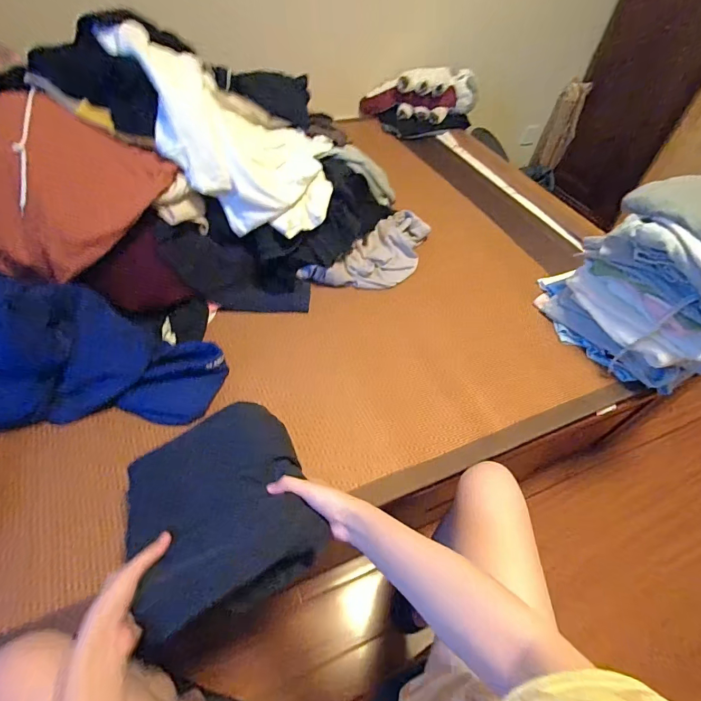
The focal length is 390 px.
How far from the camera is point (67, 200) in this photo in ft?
2.273

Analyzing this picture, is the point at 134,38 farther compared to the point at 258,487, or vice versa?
the point at 134,38

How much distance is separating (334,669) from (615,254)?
42.47 inches

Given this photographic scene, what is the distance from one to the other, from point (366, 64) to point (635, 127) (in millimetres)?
1362

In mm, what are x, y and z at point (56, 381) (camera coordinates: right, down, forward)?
(-515, 54, 689)

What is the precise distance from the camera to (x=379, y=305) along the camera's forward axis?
0.948 meters

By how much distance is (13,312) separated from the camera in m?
0.686

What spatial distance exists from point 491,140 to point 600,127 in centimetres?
51.4

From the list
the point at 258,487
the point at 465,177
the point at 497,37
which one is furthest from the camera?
the point at 497,37

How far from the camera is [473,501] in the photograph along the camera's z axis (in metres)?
0.589

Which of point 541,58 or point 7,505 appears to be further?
point 541,58

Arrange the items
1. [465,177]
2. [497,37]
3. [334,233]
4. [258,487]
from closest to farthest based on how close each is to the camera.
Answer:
1. [258,487]
2. [334,233]
3. [465,177]
4. [497,37]

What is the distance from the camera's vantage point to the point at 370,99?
65.08 inches

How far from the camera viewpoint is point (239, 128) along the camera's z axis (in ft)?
2.718

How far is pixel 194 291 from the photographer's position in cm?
85.6

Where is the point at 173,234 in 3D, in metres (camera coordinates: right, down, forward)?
(-0.362, -0.237, 0.800)

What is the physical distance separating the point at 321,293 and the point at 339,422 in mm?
352

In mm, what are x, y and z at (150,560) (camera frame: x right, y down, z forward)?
(-240, 252, 470)

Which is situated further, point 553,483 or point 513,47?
point 513,47

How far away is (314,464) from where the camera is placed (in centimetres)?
67.1

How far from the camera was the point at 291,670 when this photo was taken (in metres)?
0.885

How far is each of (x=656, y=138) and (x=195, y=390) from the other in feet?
7.166

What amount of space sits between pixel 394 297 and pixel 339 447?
41.8 centimetres
